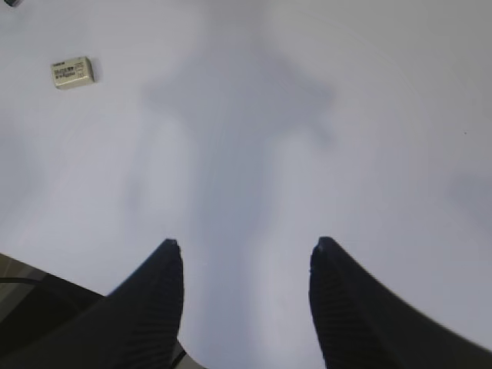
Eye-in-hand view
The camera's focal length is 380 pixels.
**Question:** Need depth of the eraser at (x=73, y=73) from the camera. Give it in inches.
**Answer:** 13.4

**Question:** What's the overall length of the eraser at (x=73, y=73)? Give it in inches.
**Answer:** 1.4

